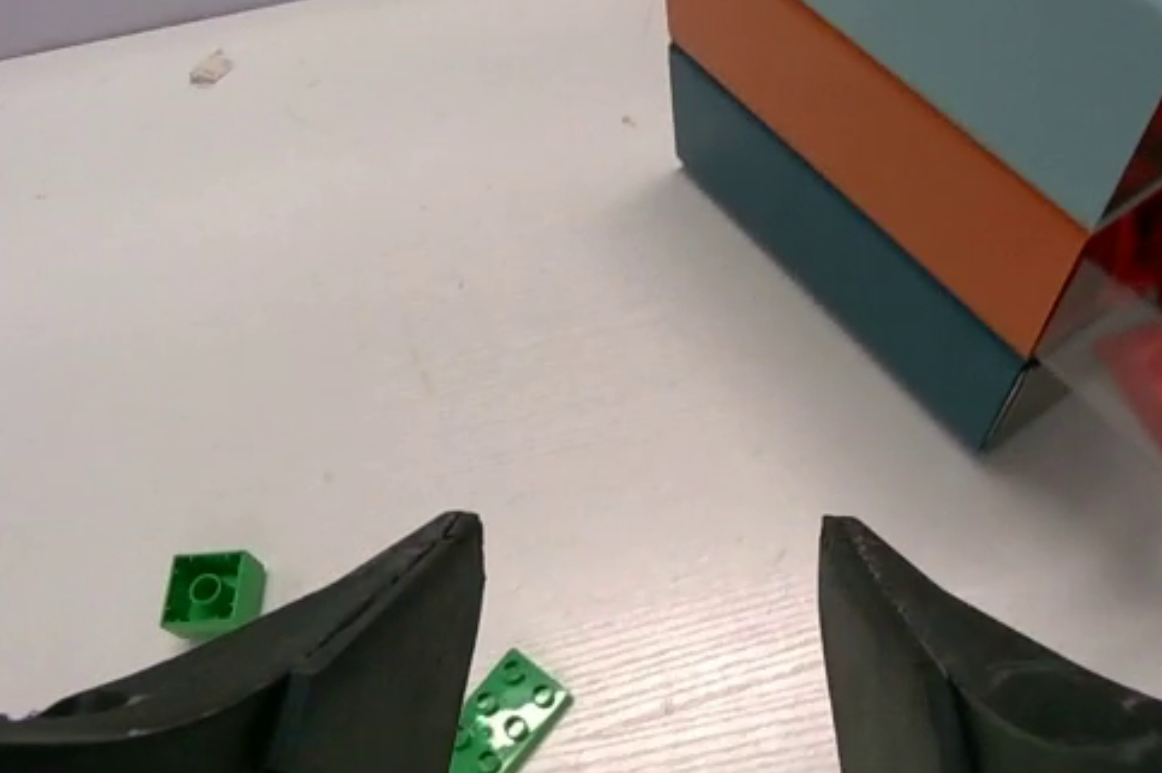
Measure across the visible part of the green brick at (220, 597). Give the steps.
Physical size ≈ 3.9 cm
Opposite edges: (164, 597), (262, 597)
Size in the image = 262 - 164 = 98 px
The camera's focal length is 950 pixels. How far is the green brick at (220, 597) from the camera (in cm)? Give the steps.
Depth = focal length * physical size / size in the image = 950 * 3.9 / 98 = 37.8 cm
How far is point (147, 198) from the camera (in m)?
0.531
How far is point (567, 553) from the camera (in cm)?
41.6
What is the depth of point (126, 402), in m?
0.465
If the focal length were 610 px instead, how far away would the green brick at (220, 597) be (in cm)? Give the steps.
Depth = focal length * physical size / size in the image = 610 * 3.9 / 98 = 24.3 cm
